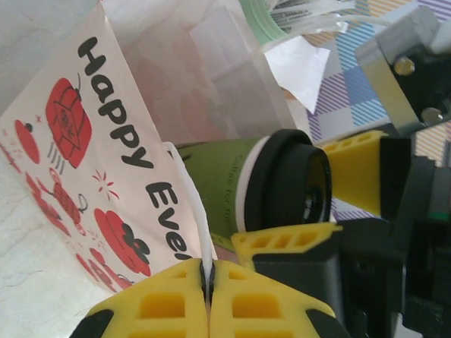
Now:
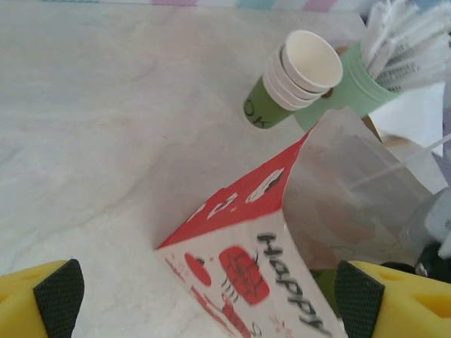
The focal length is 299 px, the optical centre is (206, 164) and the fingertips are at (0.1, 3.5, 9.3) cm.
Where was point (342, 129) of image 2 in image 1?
out of view
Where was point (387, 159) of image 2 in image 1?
[248, 41]
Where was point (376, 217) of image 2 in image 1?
[231, 118]
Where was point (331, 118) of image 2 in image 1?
out of view
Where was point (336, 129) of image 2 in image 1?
out of view
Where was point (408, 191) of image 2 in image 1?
[264, 89]
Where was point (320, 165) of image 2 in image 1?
[189, 50]
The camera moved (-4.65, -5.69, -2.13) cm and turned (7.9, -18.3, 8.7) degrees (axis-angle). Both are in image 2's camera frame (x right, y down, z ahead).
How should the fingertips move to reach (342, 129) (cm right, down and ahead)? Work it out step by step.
In image 1: out of view, so can't triangulate
Depth ≈ 21.5 cm
Right of the camera = (x - centre x) · depth / focal length = (342 - 206) · 21.5 / 299 = 9.8 cm
Down from the camera = (y - centre y) · depth / focal length = (129 - 164) · 21.5 / 299 = -2.5 cm
From the fingertips = (right, down, depth) - fingertips = (9.8, -2.5, 21.5) - (0.1, 3.5, 9.3) = (9.7, -6.0, 12.2) cm
Is that point where the fingertips would close? no
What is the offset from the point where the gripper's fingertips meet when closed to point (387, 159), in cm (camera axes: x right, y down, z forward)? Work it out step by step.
In image 1: (248, 41)
Lens distortion: small
Corrected for the turn = (248, 41) rotated by (-7.9, 18.3, -8.7) degrees = (331, 66)
Shift in y = 66 - 159 = -93 px
Pixels from centre = 66 - 164 = -98 px
Depth = (focal length · move down - pixels from centre · move ahead) / shift = (299 · (-5.69) - (-98) · (-2.13)) / (-93) = (-1701.31 - 208.74) / (-93) = -1910.05 / (-93) = 20.5 cm
Right of the camera = (x - centre x) · depth / focal length = (387 - 206) · 20.5 / 299 = 12.4 cm
Down from the camera = (y - centre y) · depth / focal length = (159 - 164) · 20.5 / 299 = -0.3 cm
From the fingertips = (right, down, depth) - fingertips = (12.4, -0.3, 20.5) - (0.1, 3.5, 9.3) = (12.3, -3.8, 11.2) cm
Is that point where the fingertips would close? no
